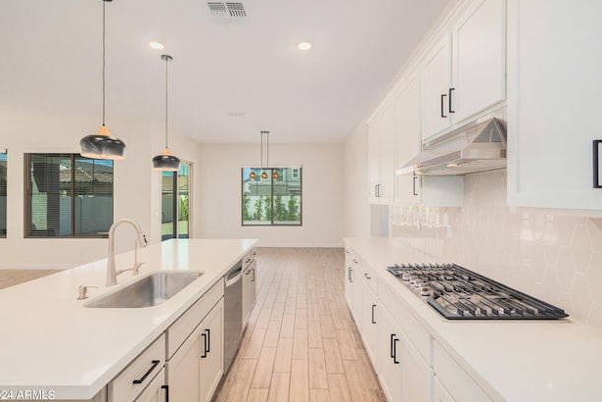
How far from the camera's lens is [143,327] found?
3.84 ft

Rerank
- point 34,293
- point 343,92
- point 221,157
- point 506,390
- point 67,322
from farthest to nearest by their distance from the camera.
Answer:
point 221,157 > point 343,92 > point 34,293 > point 67,322 > point 506,390

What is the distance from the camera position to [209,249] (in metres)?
3.01

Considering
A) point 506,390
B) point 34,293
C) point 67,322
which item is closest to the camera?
point 506,390

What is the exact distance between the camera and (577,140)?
35.9 inches

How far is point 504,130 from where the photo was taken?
4.35ft

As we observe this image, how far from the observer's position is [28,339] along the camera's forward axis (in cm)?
107

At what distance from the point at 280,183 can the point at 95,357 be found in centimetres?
824

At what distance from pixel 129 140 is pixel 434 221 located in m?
5.93

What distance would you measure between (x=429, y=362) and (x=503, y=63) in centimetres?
132

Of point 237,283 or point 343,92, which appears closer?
point 237,283

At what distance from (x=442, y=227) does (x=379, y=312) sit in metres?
0.93

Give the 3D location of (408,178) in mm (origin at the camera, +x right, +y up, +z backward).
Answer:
(889, 181, -2490)

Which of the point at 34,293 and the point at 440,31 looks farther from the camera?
the point at 440,31

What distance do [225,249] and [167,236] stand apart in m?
5.26

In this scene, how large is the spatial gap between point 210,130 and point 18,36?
4.23 meters

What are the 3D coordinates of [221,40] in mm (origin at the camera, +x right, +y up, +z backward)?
(-826, 1663, -3137)

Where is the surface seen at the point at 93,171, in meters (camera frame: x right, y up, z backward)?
(-4.38, 0.63, -6.32)

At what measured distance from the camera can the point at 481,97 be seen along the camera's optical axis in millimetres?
1442

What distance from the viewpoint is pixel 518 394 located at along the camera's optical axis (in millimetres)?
809

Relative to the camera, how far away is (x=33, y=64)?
3.74m

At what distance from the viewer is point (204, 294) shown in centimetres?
180

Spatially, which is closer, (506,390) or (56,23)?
(506,390)
